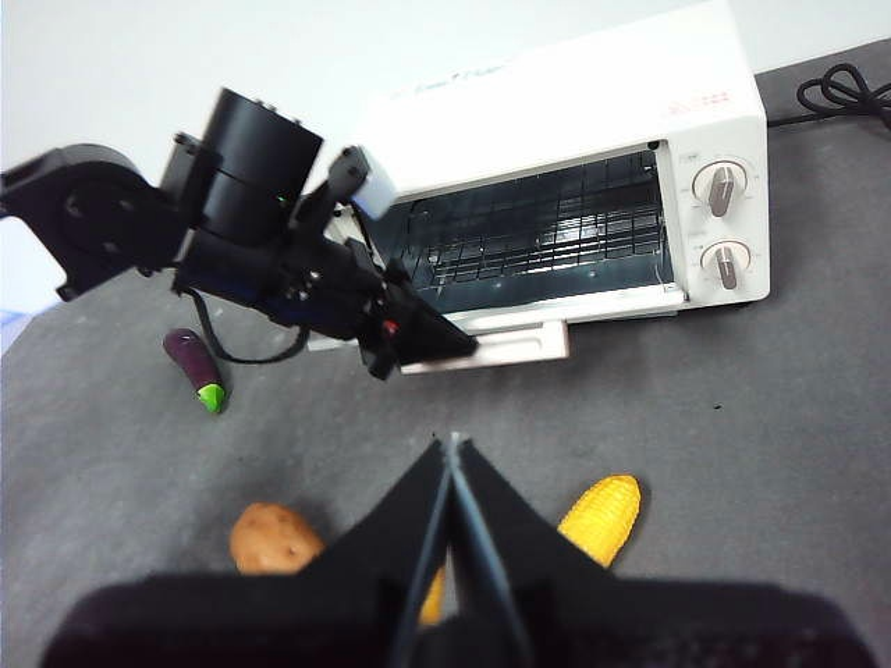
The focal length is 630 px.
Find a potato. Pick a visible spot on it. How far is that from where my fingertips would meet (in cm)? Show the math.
Where the fingertips would meet: at (456, 453), depth ≈ 13.4 cm
Potato: at (274, 537), depth ≈ 50.0 cm
Forward = object depth - fingertip depth = 50.0 - 13.4 = 36.6 cm
Right of the fingertips ≈ -14.4 cm
Down from the fingertips ≈ 13.8 cm
Straight-line distance = √(forward² + right² + down²) = √(36.6² + (-14.4)² + 13.8²) = 41.7 cm
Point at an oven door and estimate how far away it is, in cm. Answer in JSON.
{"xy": [487, 341], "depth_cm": 52.7}
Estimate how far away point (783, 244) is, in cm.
60.2
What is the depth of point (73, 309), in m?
1.01
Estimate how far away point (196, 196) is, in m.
0.35
